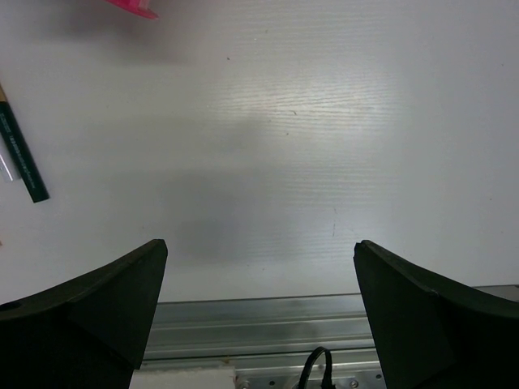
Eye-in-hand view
- depth of the dark green pencil
- About 28.4 cm.
- Is the dark green pencil on the gripper's right or left side?
- Left.
